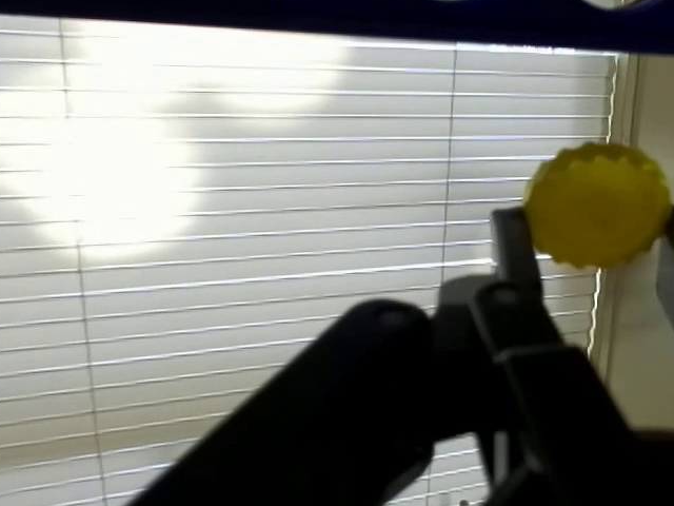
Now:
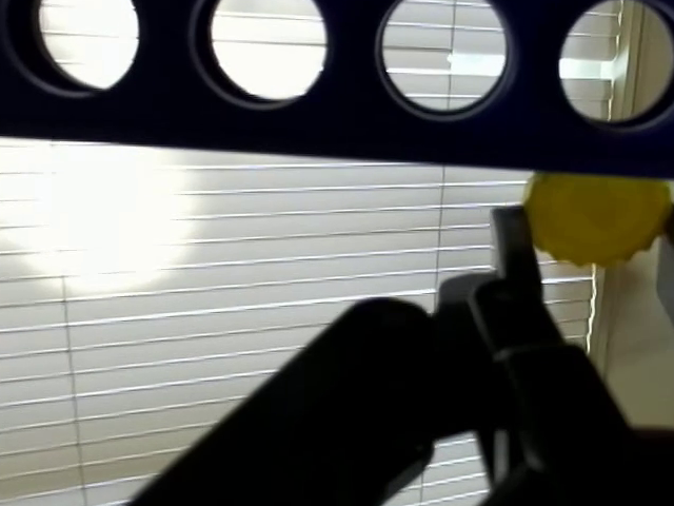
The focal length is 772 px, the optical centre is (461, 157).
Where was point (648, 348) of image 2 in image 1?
[652, 322]
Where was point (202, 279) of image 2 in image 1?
[213, 250]
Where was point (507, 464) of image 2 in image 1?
on the gripper
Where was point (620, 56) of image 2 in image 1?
hidden
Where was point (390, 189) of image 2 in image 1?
[396, 162]
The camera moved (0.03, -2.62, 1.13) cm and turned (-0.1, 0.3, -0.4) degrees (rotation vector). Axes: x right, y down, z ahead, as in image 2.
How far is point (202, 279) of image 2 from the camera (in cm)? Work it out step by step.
Same point in image 1: (213, 250)
Lens distortion: small
With the camera's turn undone = (213, 250) rotated by (0.1, -0.3, 0.4) degrees = (208, 247)
Shift in y = 247 − 279 = -32 px
Pixels from centre = 247 − 157 = 90 px
Depth = (focal length × move down − pixels from centre × move ahead) / shift = (772 × (-2.62) − 90 × 1.13) / (-32) = (-2022.64 − 101.7) / (-32) = -2124.34 / (-32) = 66.4 cm
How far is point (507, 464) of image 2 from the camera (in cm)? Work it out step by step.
Same point in image 1: it moves with the camera, so can't triangulate
Estimated depth ≈ 10.5 cm
